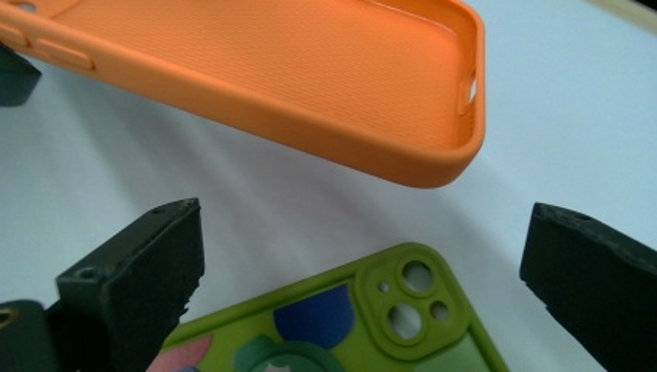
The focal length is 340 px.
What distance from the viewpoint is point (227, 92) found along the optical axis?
0.221 feet

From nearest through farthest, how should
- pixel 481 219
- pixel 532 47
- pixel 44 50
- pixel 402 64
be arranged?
pixel 44 50 < pixel 402 64 < pixel 481 219 < pixel 532 47

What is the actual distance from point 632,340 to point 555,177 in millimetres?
139

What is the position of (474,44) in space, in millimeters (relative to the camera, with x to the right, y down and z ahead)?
(44, -42, 100)

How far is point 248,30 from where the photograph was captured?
0.320ft

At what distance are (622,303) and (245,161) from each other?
14.9 centimetres

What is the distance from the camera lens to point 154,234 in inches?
2.52

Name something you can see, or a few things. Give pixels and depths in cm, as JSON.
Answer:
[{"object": "orange case", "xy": [310, 70], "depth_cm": 9.1}, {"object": "green case", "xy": [403, 309], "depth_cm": 12.8}]

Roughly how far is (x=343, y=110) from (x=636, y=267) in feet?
0.218

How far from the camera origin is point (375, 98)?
3.50 inches

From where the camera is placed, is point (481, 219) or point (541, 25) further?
point (541, 25)

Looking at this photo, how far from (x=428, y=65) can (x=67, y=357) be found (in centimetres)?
10.5

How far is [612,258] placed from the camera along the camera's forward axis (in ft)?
0.212

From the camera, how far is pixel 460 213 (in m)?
0.164

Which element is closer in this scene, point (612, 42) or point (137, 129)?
point (137, 129)

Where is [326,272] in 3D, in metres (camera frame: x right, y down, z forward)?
(-0.001, 0.034, 0.132)

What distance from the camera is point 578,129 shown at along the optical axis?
200 mm

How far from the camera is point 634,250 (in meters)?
0.064
